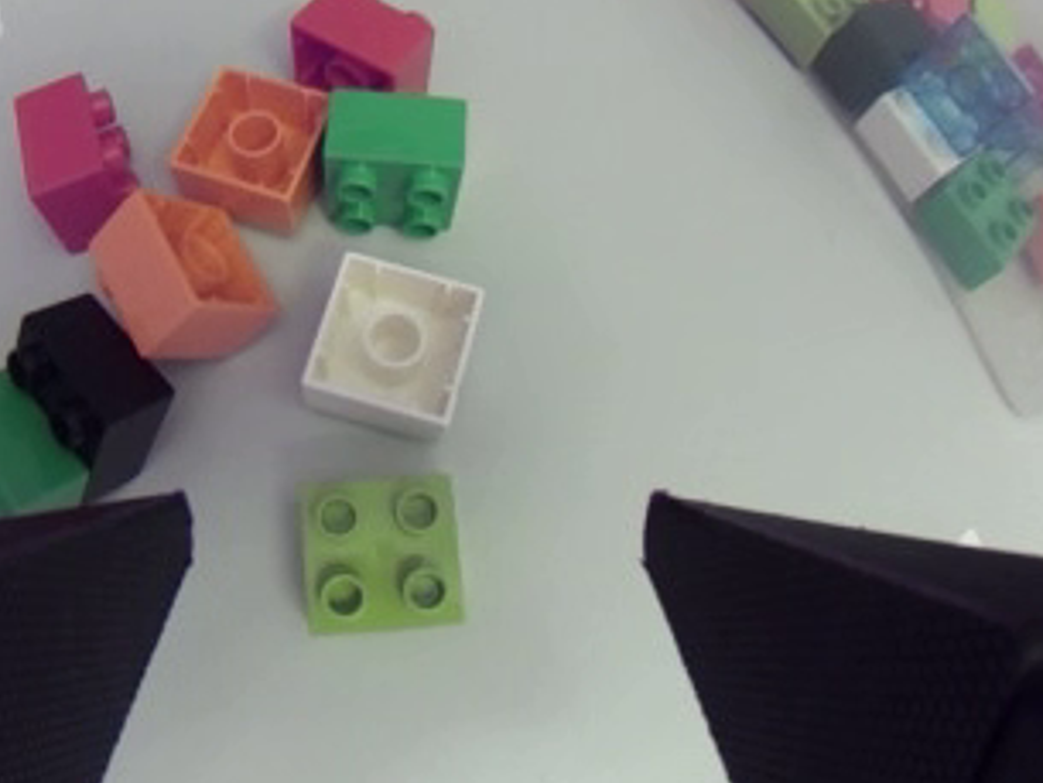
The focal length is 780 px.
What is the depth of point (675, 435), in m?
0.18
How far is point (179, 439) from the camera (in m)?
0.17
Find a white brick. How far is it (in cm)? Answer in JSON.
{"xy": [398, 343], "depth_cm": 17.1}
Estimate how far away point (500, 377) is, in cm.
18.6
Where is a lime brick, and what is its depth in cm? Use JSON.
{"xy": [384, 552], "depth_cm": 15.0}
